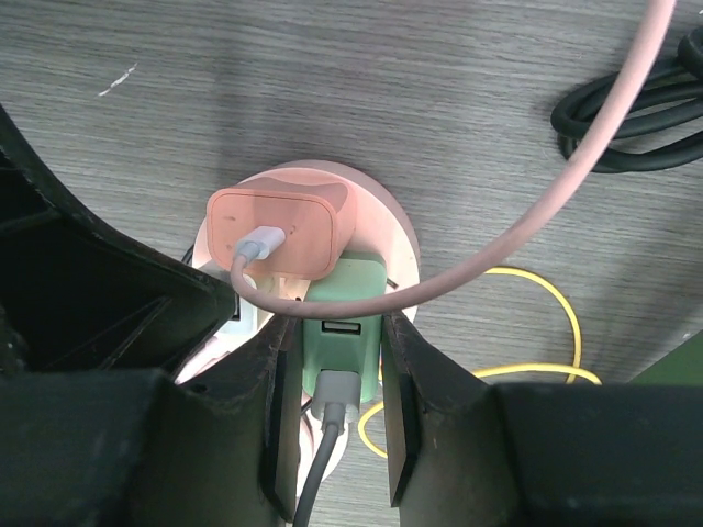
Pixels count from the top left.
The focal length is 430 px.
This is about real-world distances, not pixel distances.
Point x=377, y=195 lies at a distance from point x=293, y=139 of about 0.054m.
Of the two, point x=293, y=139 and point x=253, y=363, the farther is point x=293, y=139.
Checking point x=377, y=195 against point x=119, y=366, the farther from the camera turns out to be point x=377, y=195.
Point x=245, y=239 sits 0.122m from the camera.
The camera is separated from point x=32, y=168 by 0.075m.
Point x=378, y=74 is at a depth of 0.190m.
